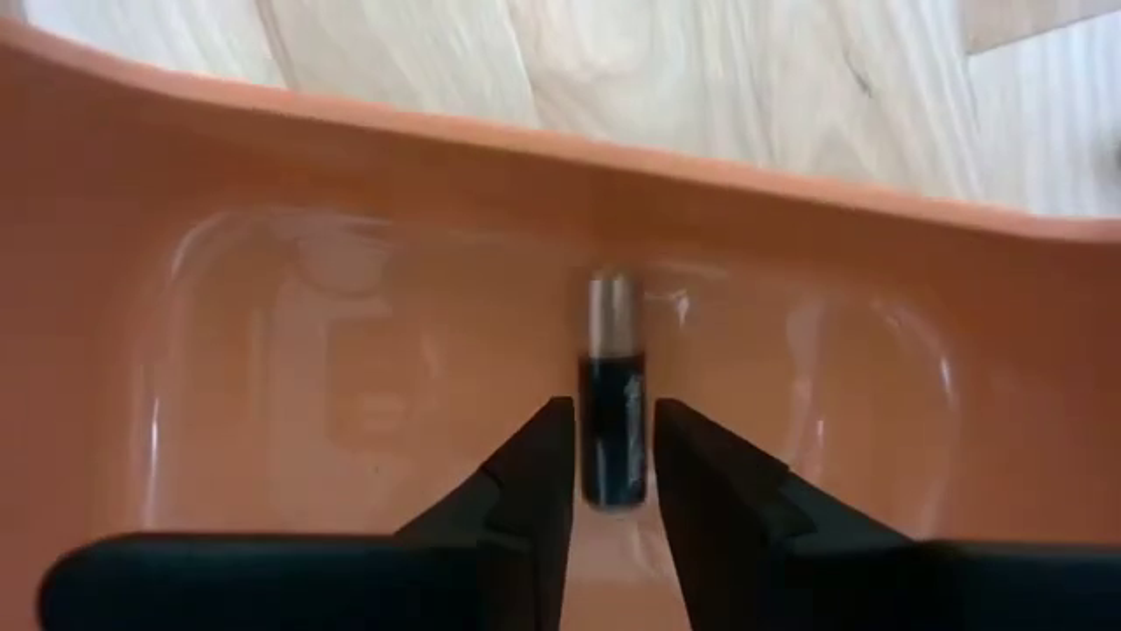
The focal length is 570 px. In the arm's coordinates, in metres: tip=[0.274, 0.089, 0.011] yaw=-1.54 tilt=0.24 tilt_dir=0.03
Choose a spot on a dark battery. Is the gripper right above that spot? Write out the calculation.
Dark battery: pixel (612, 379)
Going straight down, the gripper lands at: (613, 403)
Error right in the picture ≈ 0.000 m
Error up in the picture ≈ 0.005 m
Picture right, in the arm's axes = (cos(yaw), sin(yaw)) = (cos(-1.54), sin(-1.54)) = (0.031, -1.000)
Picture up, in the arm's axes = (-sin(yaw), cos(yaw)) = (1.000, 0.031)
Move = error right × picture right + error up × picture up = 0.000 × (0.031, -1.000) + 0.005 × (1.000, 0.031) = (0.005, 0.000) m
Goal = tip + move = (0.274, 0.089) + (0.005, 0.000) = (0.279, 0.089) m
Distance to move = √(0.005² + 0.000²) = 0.005 m
Lined up (within 0.02 m)? 0.005 < 0.02, so yes
